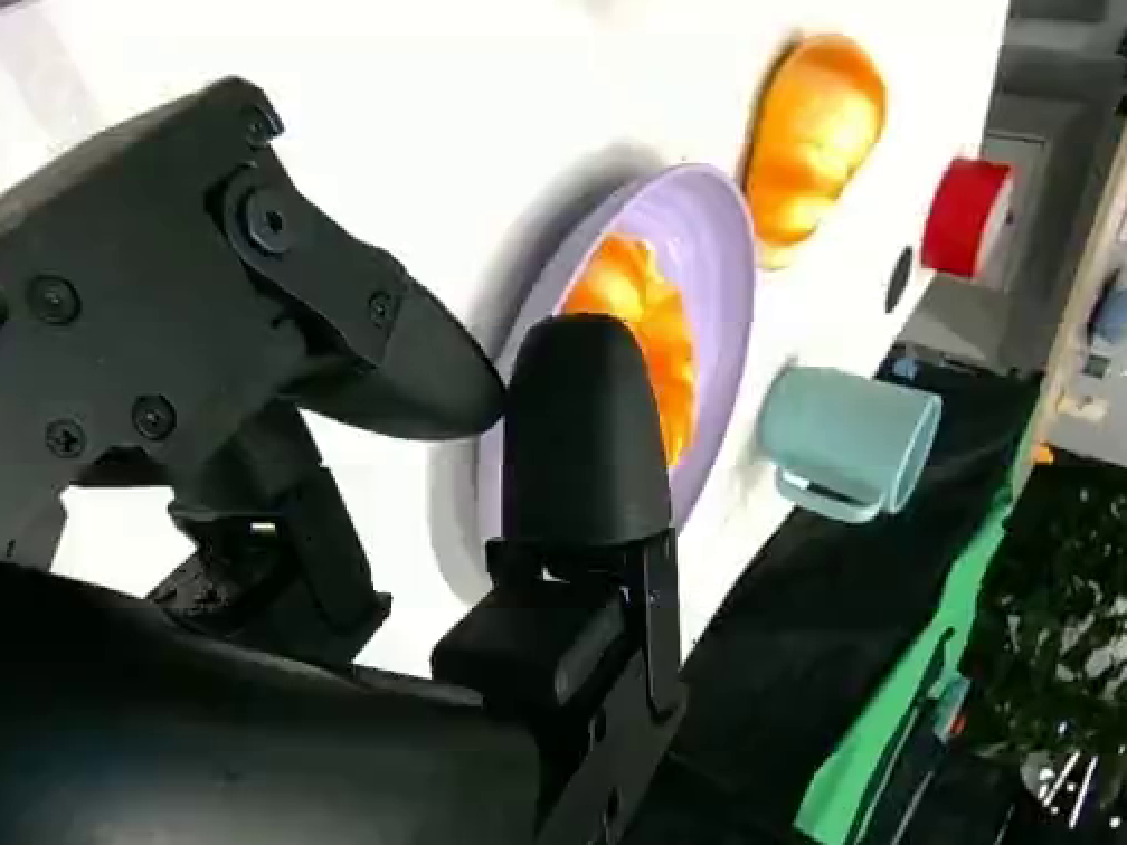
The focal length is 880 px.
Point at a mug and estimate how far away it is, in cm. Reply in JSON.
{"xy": [844, 441], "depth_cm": 53.4}
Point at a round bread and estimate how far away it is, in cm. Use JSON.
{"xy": [815, 128], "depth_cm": 39.2}
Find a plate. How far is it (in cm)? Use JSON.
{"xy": [721, 224], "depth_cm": 37.0}
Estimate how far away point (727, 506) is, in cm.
57.4
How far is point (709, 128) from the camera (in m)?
0.370
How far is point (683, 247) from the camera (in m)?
0.369
